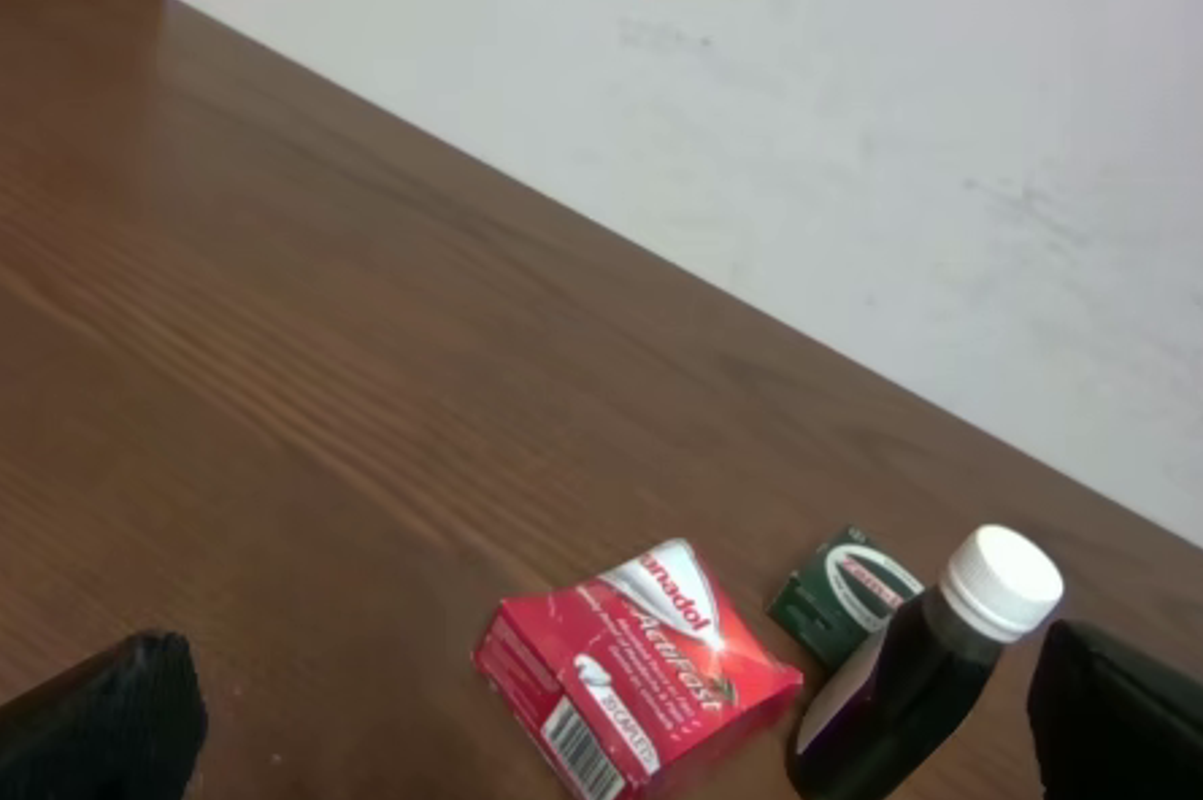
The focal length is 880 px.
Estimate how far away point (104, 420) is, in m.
0.320
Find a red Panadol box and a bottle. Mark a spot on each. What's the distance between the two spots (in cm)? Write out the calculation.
Red Panadol box: pixel (623, 658), depth: about 27.2 cm
Bottle: pixel (898, 695), depth: about 27.4 cm
Offset in the image plane: about 8.7 cm
Depth offset = 27.4 - 27.2 = 0.2 cm
Total distance = sqrt(offset in the image plane^2 + depth offset^2) = sqrt(8.7^2 + 0.2^2) = 8.7 cm
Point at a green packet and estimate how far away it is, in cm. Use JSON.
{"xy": [850, 587], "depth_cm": 36.3}
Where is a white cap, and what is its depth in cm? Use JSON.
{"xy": [1001, 585], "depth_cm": 25.6}
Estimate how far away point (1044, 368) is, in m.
0.575
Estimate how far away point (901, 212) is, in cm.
56.9
